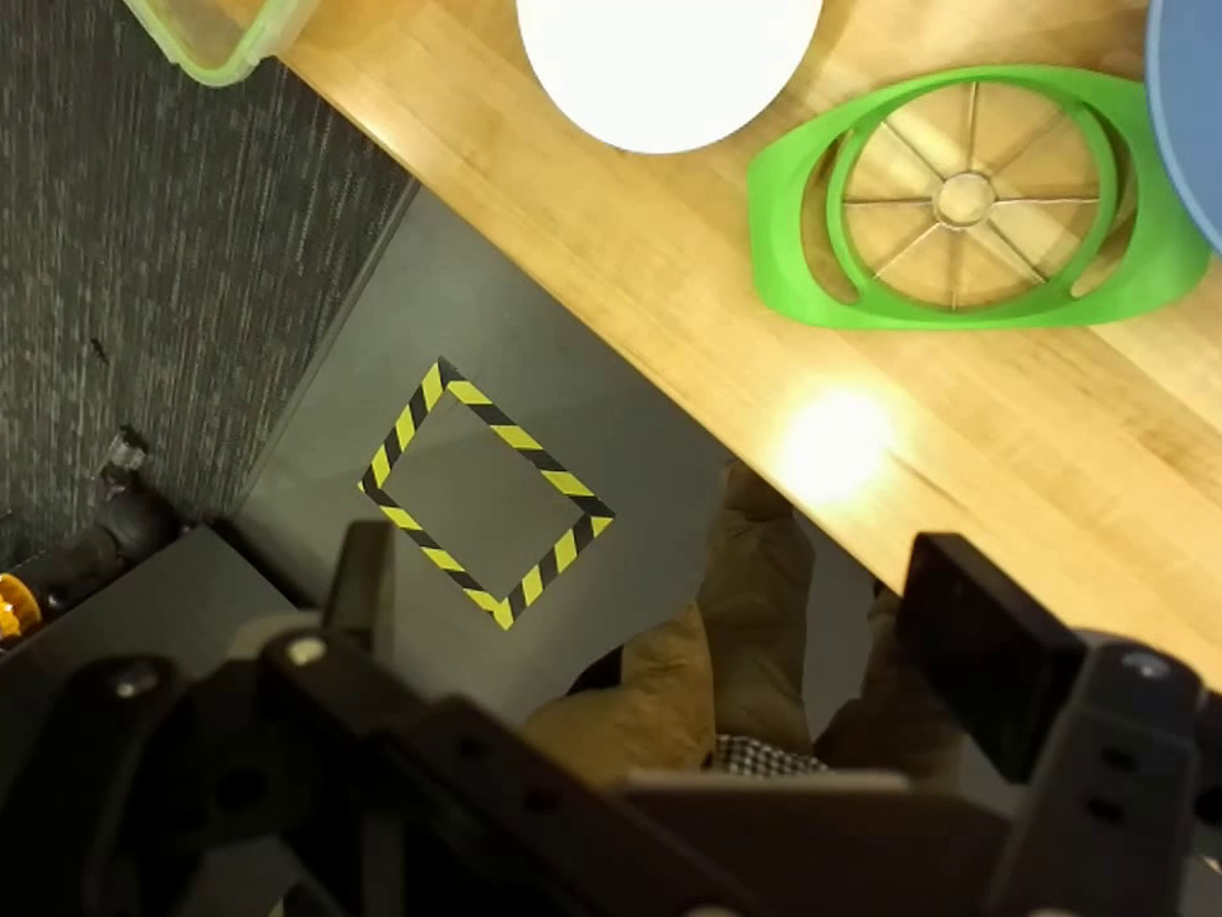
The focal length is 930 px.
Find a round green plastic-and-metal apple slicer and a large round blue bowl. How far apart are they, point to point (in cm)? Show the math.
Round green plastic-and-metal apple slicer: at (965, 205), depth ≈ 45.0 cm
Large round blue bowl: at (1220, 40), depth ≈ 35.2 cm
Gap across the image ≈ 5.8 cm
Depth gap = 45.0 - 35.2 = 9.8 cm
Straight-line distance = √(gap across the image² + depth gap²) = √(5.8² + 9.8²) = 11.4 cm
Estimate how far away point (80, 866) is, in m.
0.079
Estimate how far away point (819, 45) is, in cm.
45.3
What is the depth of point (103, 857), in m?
0.080
